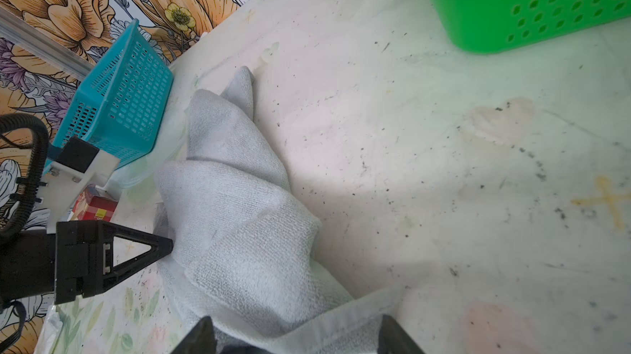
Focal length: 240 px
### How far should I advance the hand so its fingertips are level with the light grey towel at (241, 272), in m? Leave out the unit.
0.067

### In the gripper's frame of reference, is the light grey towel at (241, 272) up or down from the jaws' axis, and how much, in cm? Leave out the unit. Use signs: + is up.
-3.7

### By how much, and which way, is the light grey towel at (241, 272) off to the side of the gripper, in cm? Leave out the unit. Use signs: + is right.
-3.7

